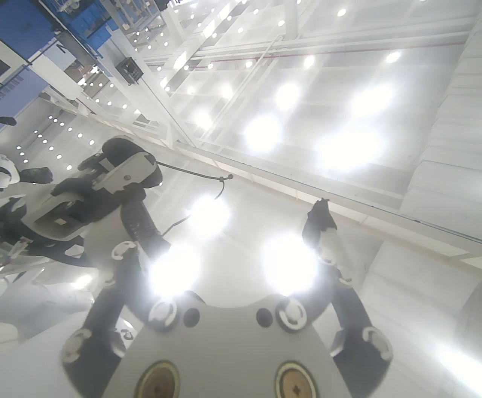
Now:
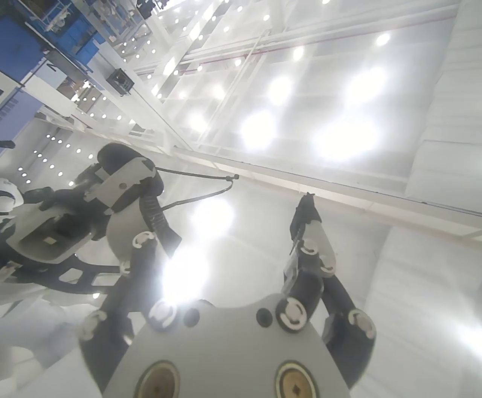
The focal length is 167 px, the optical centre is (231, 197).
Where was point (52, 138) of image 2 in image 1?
[55, 119]
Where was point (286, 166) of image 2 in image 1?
[286, 172]
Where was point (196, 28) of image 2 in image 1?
[211, 26]
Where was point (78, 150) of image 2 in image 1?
[79, 135]
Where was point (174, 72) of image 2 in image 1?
[185, 67]
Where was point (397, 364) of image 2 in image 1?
hidden
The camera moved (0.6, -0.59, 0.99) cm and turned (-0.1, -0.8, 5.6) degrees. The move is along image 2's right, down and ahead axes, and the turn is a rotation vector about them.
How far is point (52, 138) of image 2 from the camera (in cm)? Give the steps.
Match in image 1: (55, 119)
Lens distortion: small
Without the rotation = (55, 119) rotated by (0.1, 0.8, -5.6) degrees = (53, 137)
Disparity in x = 53 - 52 = 1 px, too small to triangulate
Estimated depth ≈ 647.1 cm
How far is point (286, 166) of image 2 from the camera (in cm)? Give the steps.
Match in image 1: (286, 172)
Lens distortion: small
Without the rotation = (286, 172) rotated by (0.1, 0.8, -5.6) degrees = (286, 166)
Disparity in x = 286 - 286 = 0 px, too small to triangulate
Estimated depth ≈ 273.4 cm
